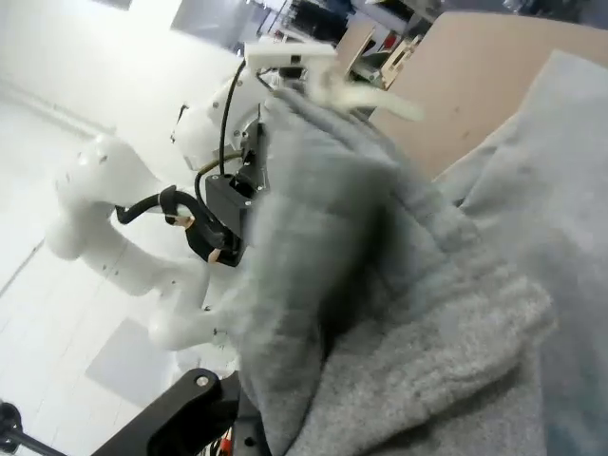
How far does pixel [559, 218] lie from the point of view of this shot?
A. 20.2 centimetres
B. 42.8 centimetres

A

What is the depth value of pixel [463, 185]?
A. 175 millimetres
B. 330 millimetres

B

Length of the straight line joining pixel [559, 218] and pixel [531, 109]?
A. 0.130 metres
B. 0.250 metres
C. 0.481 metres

A

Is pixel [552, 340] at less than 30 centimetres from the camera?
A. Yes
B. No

A

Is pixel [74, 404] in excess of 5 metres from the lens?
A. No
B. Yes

A

